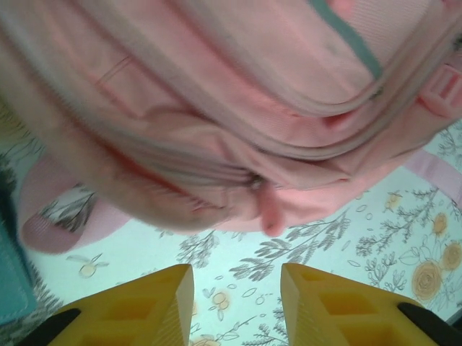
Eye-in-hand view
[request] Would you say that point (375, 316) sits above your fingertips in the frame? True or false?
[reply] False.
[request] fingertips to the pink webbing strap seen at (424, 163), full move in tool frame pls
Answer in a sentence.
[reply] In the end effector's own frame, reaching the pink webbing strap seen at (424, 163) takes a move of 6.9 inches to the right, 1.3 inches down and 6.6 inches forward.
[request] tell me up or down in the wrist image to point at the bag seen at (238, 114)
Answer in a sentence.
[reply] Aiming the end effector at the bag seen at (238, 114) requires, in the camera image, a move up.
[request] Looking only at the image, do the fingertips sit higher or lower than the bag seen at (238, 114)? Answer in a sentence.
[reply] In the image, the fingertips appear lower than the bag seen at (238, 114).
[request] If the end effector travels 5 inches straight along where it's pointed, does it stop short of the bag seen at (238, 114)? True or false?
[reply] false
